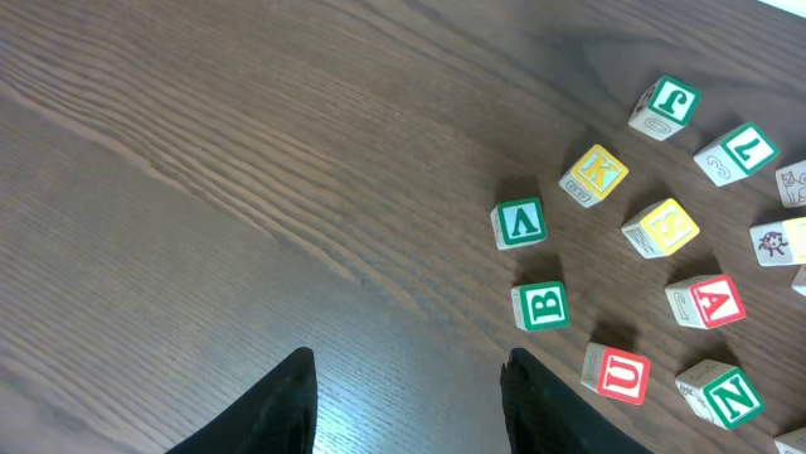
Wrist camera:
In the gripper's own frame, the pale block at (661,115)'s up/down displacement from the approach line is 0.017 m up.
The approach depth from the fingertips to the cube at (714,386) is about 0.119 m.
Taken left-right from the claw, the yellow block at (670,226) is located 0.181 m right.
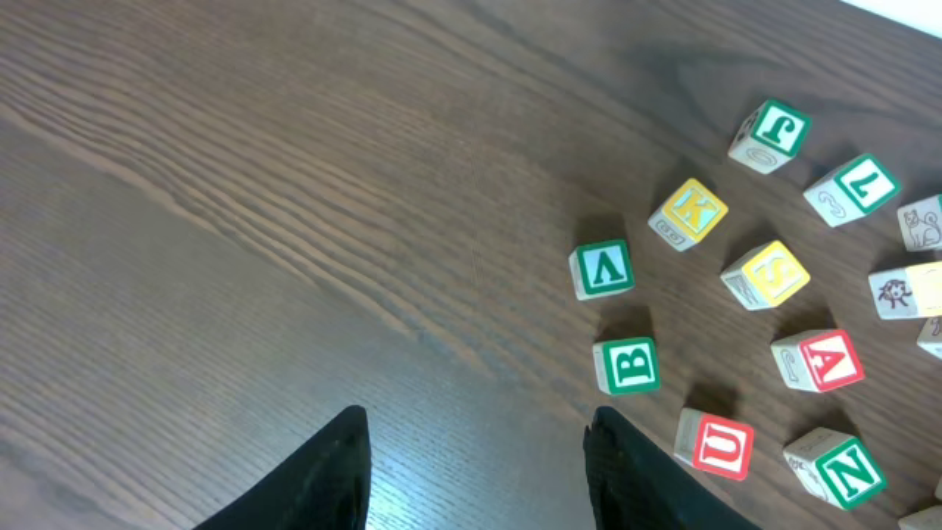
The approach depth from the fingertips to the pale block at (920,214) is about 0.211 m.
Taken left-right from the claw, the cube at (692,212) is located 0.132 m right.
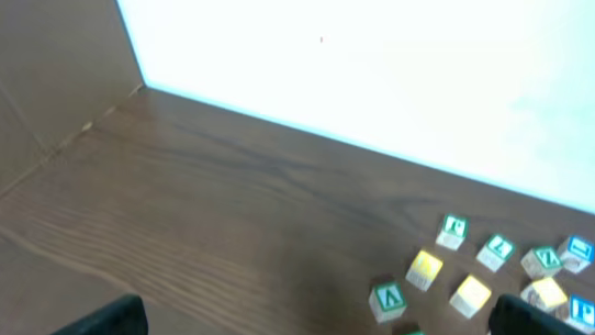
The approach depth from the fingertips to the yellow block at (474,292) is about 0.244 m.
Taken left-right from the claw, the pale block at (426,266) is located 0.133 m right.
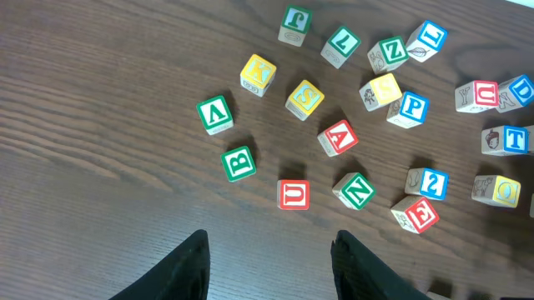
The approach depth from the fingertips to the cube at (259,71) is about 0.231 m.
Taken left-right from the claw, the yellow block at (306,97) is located 0.041 m right.
